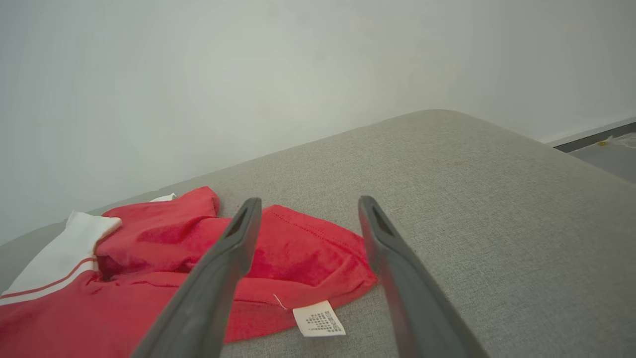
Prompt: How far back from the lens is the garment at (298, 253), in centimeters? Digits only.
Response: 20.7

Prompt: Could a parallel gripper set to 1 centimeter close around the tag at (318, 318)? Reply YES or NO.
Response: NO.

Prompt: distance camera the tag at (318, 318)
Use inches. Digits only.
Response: 6.8

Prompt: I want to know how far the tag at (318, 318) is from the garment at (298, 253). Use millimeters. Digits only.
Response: 55

